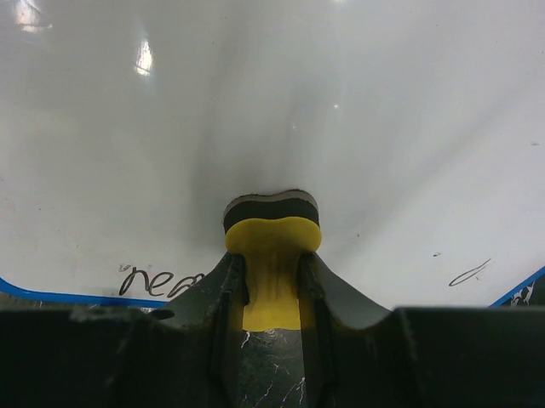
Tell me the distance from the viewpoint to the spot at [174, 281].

~6.1in

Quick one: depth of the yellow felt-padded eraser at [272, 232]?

~4.8in

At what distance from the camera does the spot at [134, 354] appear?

~1.5in

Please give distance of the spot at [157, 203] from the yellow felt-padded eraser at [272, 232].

~1.8in

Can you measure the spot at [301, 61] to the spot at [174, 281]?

~4.4in

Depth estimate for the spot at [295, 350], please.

~9.0in

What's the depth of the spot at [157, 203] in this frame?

~5.0in

